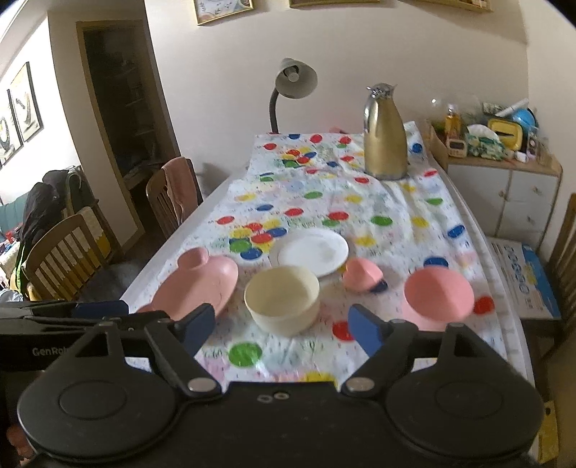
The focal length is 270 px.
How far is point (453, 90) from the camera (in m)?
0.852
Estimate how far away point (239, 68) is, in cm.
103.6
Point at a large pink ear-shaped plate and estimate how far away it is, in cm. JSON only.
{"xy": [199, 284], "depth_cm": 51.4}
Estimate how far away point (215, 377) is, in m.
0.345
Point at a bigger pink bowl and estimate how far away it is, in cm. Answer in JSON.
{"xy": [437, 296], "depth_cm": 37.2}
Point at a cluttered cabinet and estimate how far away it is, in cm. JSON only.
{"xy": [504, 187], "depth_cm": 74.6}
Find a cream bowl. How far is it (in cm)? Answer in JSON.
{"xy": [281, 299], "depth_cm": 44.4}
